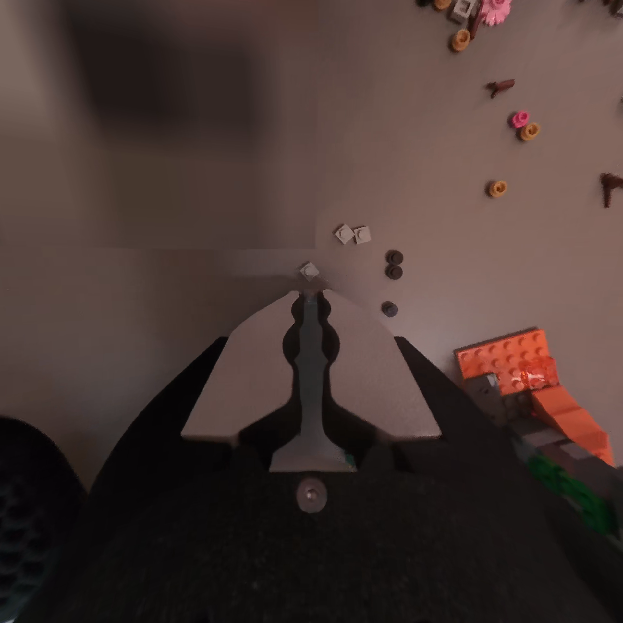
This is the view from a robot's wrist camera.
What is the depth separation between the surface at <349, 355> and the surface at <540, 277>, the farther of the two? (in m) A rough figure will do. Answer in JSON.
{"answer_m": 0.06}
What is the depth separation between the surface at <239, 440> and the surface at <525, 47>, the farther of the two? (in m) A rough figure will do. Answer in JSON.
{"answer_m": 0.07}
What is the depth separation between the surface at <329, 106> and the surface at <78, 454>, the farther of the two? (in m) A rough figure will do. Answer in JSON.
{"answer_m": 0.03}
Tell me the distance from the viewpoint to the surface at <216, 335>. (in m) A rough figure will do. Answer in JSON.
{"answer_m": 0.16}
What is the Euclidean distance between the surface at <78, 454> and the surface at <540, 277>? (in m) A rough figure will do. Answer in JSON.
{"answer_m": 0.31}
